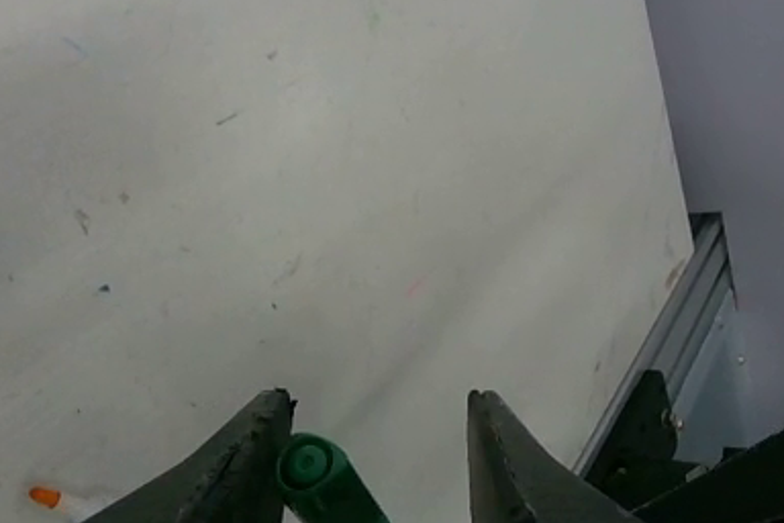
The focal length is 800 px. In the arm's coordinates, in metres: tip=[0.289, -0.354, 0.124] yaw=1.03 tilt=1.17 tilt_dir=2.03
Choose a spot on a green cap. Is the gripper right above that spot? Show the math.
Green cap: at (323, 491)
Where the gripper would land: (67, 368)
Offset right in the image ≈ -0.018 m (measured in the arm's xy plane; from this camera angle, the point appears right of the landing spot)
Offset up in the image ≈ -0.013 m
Image right, in the arm's axes = (cos(yaw), sin(yaw)) = (cos(1.03), sin(1.03)) = (0.515, 0.857)
Image up, in the arm's axes = (-sin(yaw), cos(yaw)) = (-0.857, 0.515)
Move = offset right * image right + offset up * image up = -0.018 * (0.515, 0.857) + (-0.013) * (-0.857, 0.515) = (0.002, -0.022) m
New position = tip + move = (0.289, -0.354) + (0.002, -0.022) = (0.291, -0.376) m
Distance to move = sqrt(0.002^2 + (-0.022)^2) = 0.022 m
Lined up (within 0.02 m)? 0.022 >= 0.02, so no
